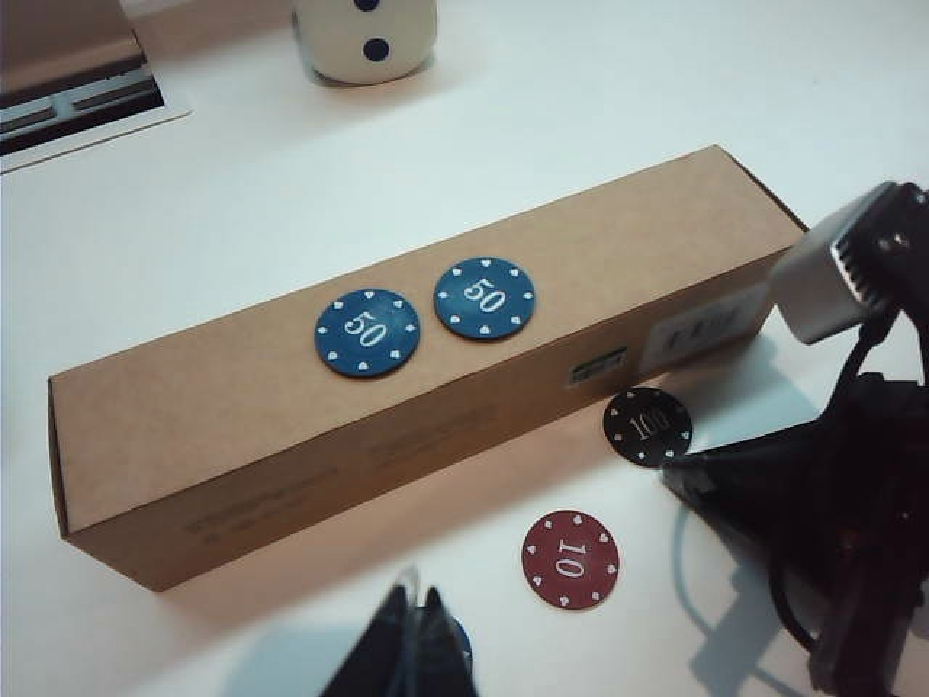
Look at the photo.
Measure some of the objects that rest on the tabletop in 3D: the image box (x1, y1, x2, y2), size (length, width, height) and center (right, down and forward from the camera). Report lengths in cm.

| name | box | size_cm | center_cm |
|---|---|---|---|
| brown cardboard box | [49, 147, 801, 590] | [28.5, 6.7, 6.7] | [-0.3, 0.4, 27.7] |

